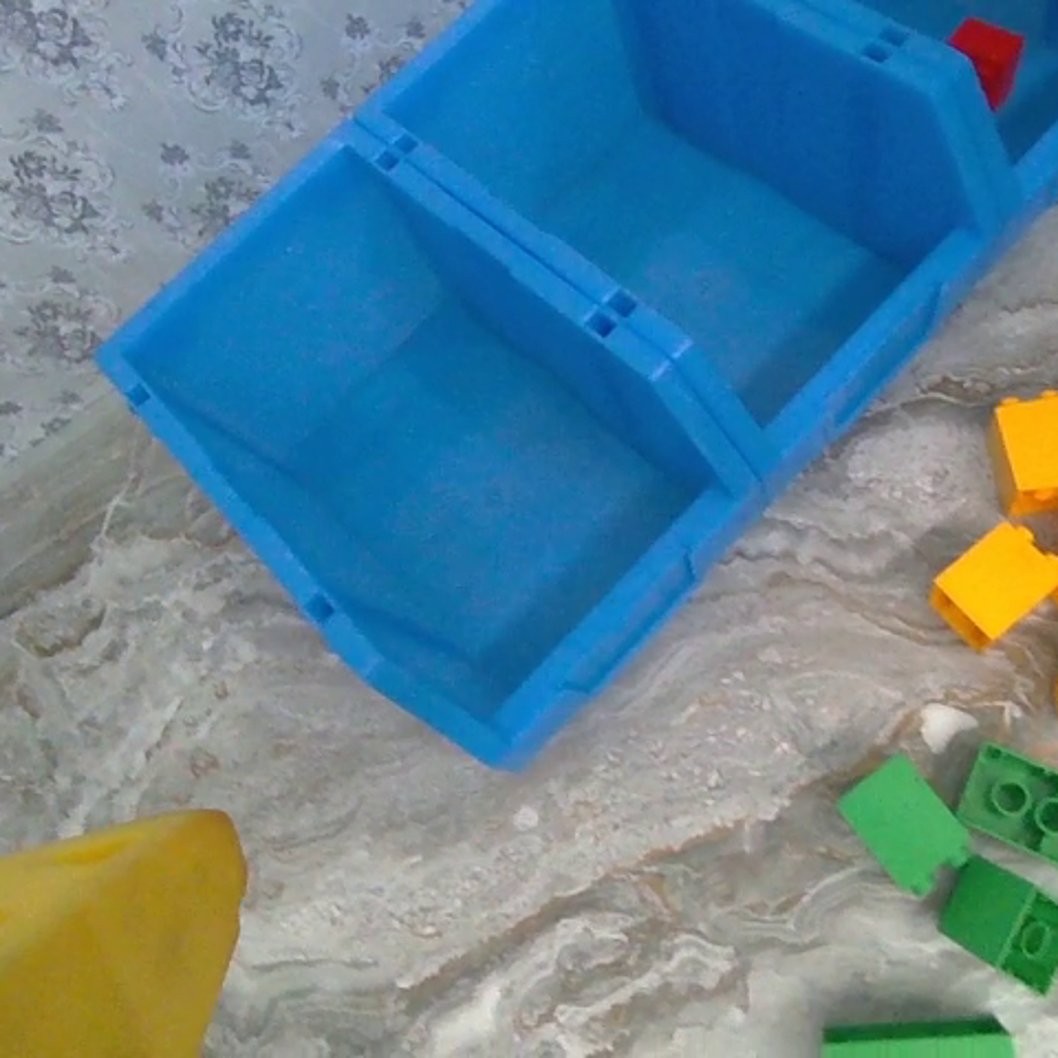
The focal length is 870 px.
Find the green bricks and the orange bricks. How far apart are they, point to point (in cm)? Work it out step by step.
Green bricks: at (1043, 805), depth ~ 32.1 cm
Orange bricks: at (1041, 448), depth ~ 34.8 cm
Offset in the image plane ~ 13.6 cm
Depth offset = 34.8 - 32.1 = 2.7 cm
Total distance = sqrt(offset in the image plane**2 + depth offset**2) = sqrt(13.6**2 + 2.7**2) = 13.9 cm
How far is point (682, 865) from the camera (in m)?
0.353
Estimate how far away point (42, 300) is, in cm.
46.3
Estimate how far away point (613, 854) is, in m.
0.360
